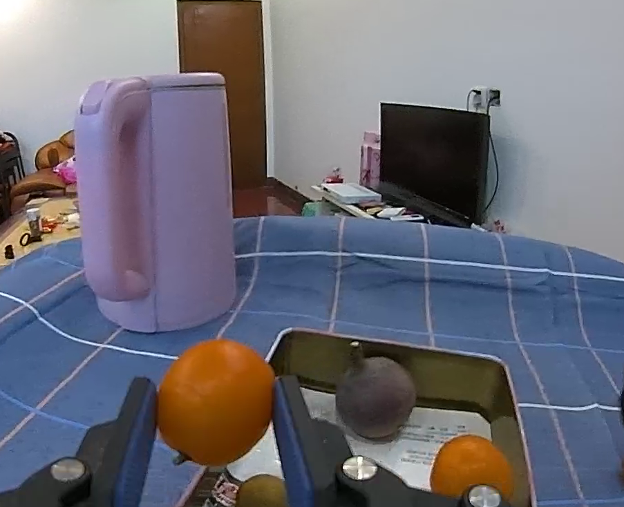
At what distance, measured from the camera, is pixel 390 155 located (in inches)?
84.34

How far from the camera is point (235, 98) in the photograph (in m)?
4.129

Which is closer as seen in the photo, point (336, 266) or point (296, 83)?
point (336, 266)

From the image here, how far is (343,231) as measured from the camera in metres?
0.449

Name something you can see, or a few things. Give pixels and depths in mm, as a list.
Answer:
- wooden door [247,92]: 4161 mm
- purple round fruit [374,398]: 224 mm
- dark television [433,159]: 1830 mm
- rectangular tin tray [506,398]: 220 mm
- small greenish fruit [262,498]: 168 mm
- blue checked cloth [433,294]: 405 mm

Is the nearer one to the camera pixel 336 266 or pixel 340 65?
pixel 336 266

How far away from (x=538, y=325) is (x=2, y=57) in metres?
4.594

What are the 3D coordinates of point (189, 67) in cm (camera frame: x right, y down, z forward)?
(-113.9, -189.9, 383.9)

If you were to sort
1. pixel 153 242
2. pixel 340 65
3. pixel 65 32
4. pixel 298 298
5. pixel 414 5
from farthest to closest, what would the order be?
pixel 65 32 > pixel 340 65 > pixel 414 5 > pixel 298 298 > pixel 153 242

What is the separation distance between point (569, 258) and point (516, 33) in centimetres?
142.8

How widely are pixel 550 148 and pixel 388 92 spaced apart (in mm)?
1196

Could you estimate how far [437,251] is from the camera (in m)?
0.428

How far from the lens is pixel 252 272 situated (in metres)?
0.445

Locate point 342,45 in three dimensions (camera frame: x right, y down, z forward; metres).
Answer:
(0.279, -1.456, 2.741)

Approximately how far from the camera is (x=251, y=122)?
4.278m

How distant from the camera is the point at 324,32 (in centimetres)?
296.3

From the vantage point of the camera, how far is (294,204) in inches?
150.92

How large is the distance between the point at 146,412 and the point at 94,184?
0.194m
